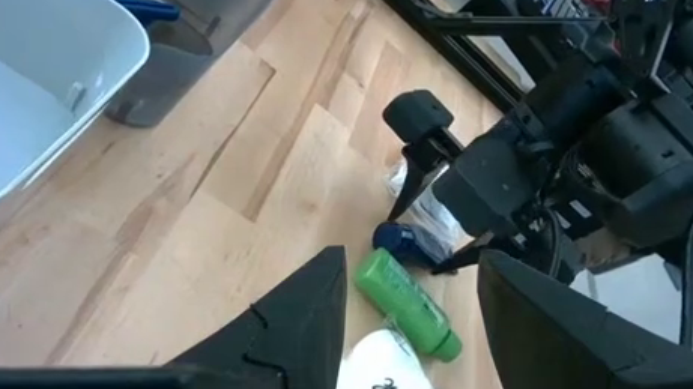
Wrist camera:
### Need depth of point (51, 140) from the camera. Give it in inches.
Around 10.7 in.

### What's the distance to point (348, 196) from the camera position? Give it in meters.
0.407 m or so.

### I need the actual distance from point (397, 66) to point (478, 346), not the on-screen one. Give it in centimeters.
About 33.0 cm.

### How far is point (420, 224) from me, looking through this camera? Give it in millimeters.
It's roughly 446 mm from the lens.

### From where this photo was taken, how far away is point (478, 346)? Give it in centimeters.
42.0 cm or so.

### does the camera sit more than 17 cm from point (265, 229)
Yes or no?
Yes.

